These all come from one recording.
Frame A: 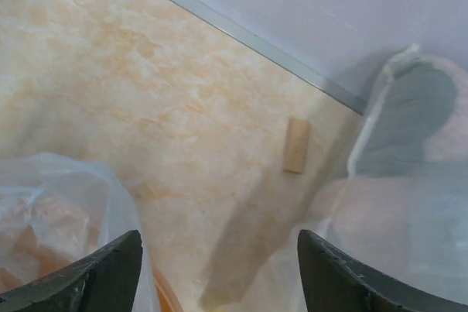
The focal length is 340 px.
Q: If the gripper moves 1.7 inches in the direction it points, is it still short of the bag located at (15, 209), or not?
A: No.
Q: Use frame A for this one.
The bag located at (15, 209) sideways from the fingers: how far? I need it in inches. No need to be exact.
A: Left by 4 inches.
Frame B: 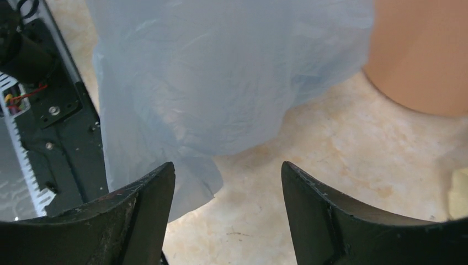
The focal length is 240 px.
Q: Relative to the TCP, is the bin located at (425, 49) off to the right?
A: Yes.
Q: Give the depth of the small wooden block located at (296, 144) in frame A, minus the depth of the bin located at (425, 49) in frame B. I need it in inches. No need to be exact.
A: 10 inches.
